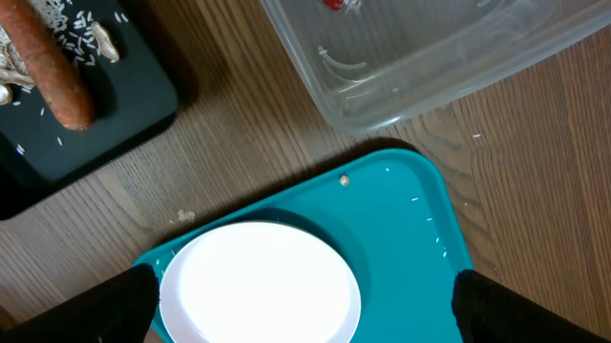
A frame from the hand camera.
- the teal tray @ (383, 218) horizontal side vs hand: right
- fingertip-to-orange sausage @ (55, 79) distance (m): 0.233
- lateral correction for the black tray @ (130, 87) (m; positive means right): -0.138
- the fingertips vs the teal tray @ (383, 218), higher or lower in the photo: lower
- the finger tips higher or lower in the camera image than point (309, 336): higher
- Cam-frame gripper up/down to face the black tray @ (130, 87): up
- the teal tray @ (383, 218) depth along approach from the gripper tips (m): 0.166
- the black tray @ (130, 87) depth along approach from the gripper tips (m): 0.173
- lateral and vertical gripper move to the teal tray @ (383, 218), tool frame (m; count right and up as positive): (0.070, -0.090)
